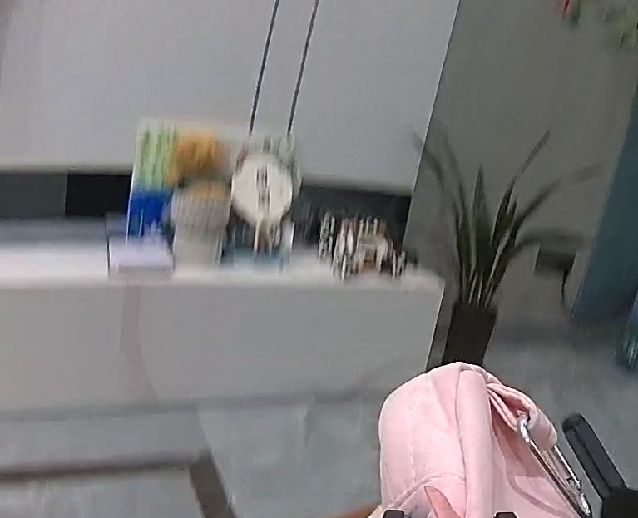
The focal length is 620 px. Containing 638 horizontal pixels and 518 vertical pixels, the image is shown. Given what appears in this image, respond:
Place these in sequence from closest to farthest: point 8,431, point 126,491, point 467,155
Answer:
1. point 126,491
2. point 8,431
3. point 467,155

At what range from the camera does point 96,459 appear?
1163mm

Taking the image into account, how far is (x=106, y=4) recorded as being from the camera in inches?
52.15

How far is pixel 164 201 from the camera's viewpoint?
148.9 cm

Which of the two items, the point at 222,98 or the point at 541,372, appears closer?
the point at 222,98

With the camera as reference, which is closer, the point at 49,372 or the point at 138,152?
the point at 49,372

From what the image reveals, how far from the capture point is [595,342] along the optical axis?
2.239m

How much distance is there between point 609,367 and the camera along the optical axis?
2043 millimetres

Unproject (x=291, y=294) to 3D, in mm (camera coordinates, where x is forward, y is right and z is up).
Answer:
(1439, -64, -81)

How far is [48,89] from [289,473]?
3.402ft

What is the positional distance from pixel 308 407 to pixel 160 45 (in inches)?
37.64

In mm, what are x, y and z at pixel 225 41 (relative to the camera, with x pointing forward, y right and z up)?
(1459, -247, 539)

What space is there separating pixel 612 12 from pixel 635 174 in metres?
0.618

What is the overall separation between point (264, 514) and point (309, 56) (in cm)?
109.3

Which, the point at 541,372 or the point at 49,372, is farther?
the point at 541,372

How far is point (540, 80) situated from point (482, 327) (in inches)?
31.49

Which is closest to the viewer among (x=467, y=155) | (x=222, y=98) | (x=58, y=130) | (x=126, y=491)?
(x=126, y=491)

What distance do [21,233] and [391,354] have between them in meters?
1.012

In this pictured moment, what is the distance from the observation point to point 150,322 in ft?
4.365

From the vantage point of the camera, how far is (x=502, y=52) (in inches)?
67.98

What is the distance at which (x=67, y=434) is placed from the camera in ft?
4.046

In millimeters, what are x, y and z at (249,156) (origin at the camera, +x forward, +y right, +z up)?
(1507, -176, 252)

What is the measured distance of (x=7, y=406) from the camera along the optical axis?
125.1 cm
